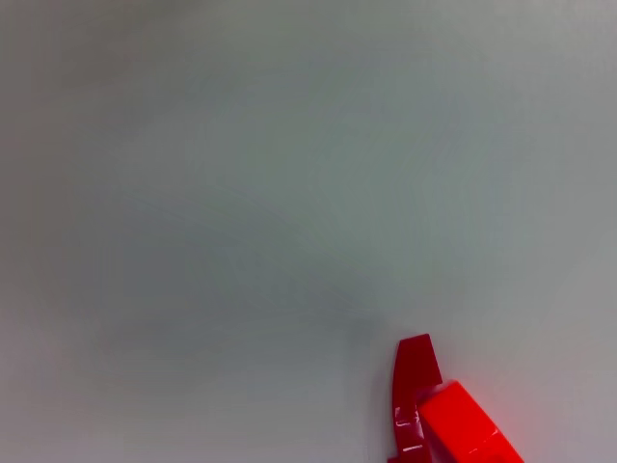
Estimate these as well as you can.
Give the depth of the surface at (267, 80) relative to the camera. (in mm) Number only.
224
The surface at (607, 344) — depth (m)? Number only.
0.191
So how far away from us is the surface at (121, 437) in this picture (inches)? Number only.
7.9
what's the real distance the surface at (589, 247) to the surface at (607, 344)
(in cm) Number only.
3.2
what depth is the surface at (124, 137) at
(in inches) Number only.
8.9
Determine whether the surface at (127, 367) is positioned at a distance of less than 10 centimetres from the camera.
no
